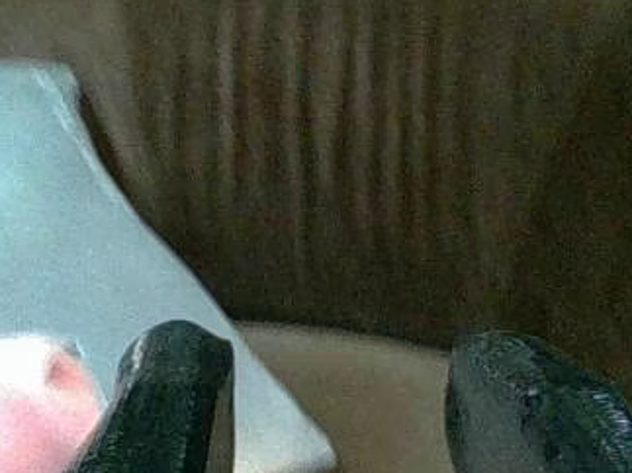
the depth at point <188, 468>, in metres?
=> about 0.065 metres
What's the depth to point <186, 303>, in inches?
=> about 20.7 inches
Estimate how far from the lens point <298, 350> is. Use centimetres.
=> about 73.1 centimetres
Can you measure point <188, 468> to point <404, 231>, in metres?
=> about 0.647 metres
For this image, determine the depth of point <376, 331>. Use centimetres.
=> about 75.0 centimetres
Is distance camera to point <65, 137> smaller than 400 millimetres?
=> no
